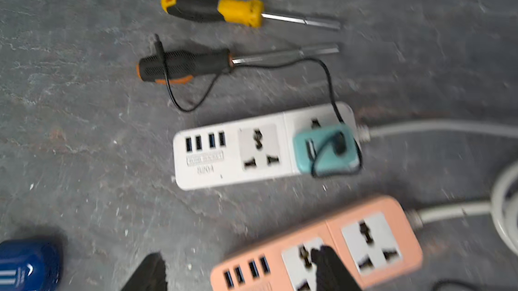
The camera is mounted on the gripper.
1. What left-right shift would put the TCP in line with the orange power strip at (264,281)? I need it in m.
0.020 m right
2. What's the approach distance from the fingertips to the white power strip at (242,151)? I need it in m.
0.158 m
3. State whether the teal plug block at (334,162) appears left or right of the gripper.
Right
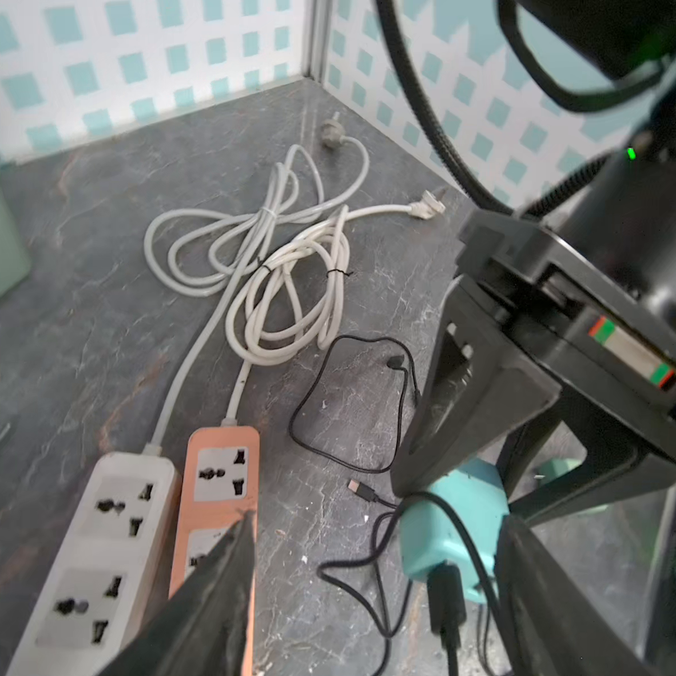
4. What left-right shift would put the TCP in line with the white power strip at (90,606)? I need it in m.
0.156 m left
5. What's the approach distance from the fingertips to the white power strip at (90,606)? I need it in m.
0.063 m
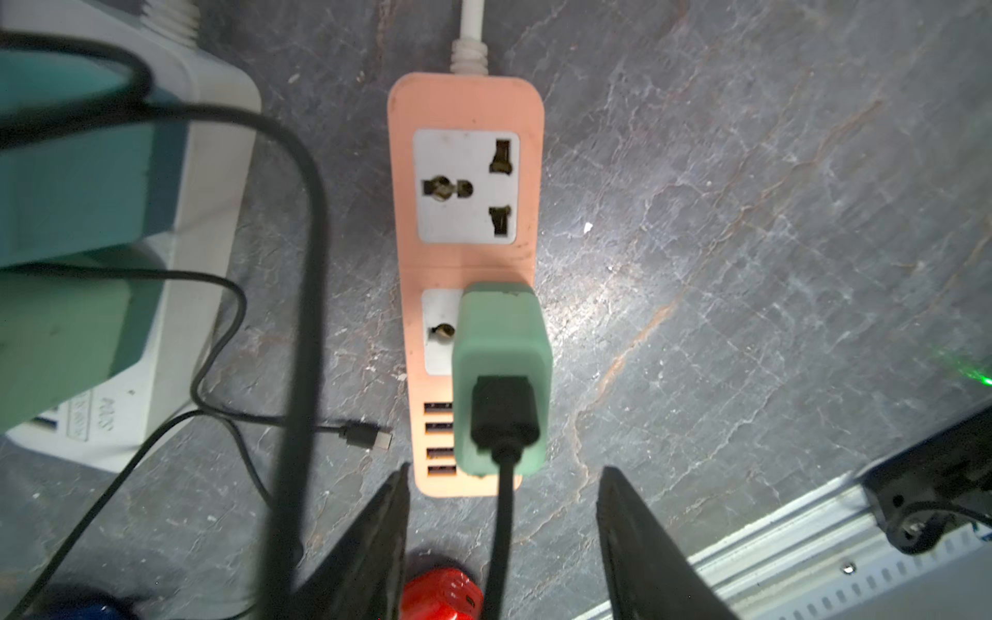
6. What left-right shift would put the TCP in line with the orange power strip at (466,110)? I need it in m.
0.010 m left
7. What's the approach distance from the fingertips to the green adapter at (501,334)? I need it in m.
0.020 m
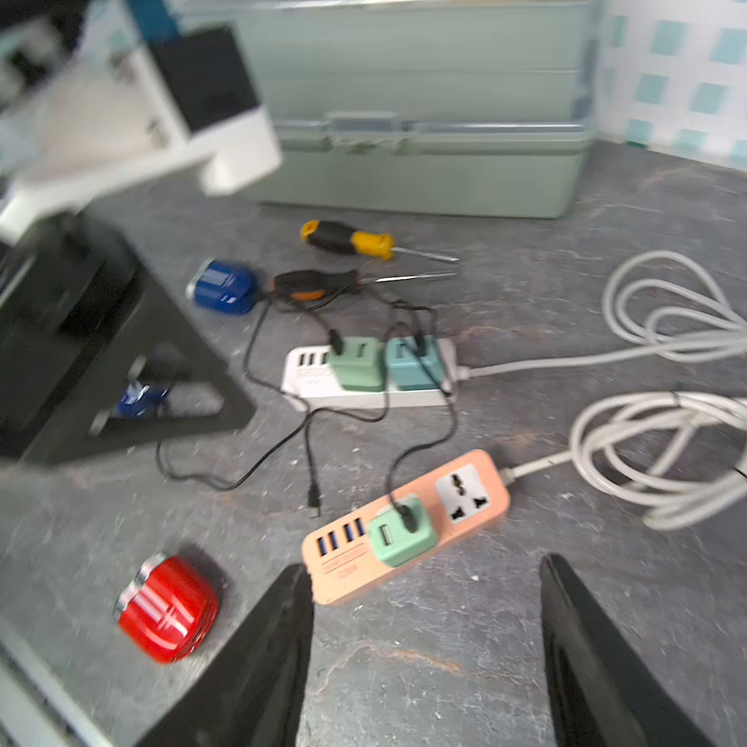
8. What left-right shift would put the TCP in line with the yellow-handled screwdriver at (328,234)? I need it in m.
0.108 m left
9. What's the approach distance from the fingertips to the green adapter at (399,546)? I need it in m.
0.128 m
